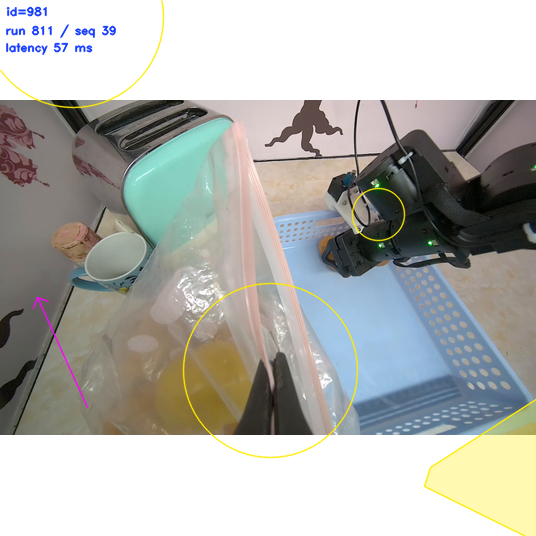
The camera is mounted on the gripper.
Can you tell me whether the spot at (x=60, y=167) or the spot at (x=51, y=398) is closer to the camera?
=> spot at (x=51, y=398)
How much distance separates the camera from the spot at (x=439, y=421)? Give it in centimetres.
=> 24.0
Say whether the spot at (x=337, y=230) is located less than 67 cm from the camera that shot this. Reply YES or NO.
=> YES
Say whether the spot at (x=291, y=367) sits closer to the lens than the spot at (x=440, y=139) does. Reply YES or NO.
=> YES
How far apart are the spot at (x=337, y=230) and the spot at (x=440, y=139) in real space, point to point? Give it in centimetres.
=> 66.3
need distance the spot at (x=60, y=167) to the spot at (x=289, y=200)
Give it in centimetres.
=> 51.7
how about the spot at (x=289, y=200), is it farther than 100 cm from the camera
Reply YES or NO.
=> NO
